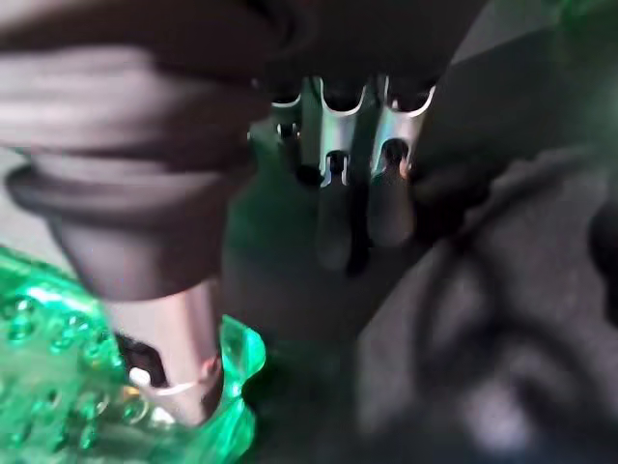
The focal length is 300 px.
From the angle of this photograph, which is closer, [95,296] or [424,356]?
[95,296]

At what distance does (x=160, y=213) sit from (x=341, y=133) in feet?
0.338

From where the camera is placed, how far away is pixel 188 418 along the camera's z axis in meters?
0.087

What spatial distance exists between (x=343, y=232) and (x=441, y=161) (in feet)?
0.240

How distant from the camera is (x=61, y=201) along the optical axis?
0.167 feet

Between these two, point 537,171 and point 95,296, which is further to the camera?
point 537,171

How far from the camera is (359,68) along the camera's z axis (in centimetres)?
7.3

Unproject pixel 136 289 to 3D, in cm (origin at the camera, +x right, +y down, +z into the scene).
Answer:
(-3.3, 0.9, 6.4)

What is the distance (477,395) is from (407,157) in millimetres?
101

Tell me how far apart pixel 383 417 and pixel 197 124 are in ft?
0.407

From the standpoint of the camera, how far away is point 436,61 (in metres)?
0.078

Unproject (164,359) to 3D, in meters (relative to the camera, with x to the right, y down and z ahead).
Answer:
(-0.031, 0.027, 0.074)

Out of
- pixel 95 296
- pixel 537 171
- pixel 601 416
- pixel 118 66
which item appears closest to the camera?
pixel 118 66

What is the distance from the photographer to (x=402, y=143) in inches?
5.04

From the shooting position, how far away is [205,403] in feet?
0.283

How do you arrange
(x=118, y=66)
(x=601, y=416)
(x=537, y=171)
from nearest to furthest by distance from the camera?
(x=118, y=66) < (x=601, y=416) < (x=537, y=171)

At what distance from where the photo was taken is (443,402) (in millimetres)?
121

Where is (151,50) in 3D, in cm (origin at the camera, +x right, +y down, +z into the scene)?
(-1.9, -2.6, 4.1)

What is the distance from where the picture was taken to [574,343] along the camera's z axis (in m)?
0.123

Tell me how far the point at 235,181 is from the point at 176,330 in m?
0.037

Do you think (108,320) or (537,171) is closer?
(108,320)

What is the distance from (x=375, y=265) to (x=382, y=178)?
4.6 centimetres

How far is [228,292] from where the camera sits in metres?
0.168
